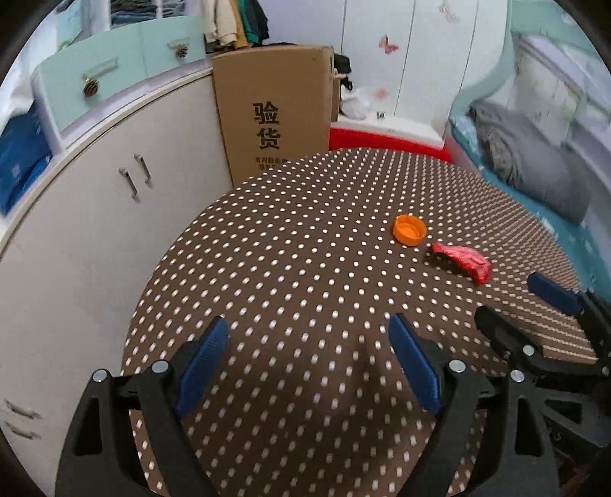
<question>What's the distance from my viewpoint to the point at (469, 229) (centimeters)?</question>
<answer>21.3 cm</answer>
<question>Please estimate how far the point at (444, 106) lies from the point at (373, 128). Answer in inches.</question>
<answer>23.8 in</answer>
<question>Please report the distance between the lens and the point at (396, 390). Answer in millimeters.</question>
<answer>124 mm</answer>
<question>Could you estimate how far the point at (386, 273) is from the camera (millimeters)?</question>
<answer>180 mm</answer>
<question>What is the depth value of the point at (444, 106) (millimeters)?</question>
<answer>1115 mm</answer>
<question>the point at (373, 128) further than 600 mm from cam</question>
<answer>yes</answer>
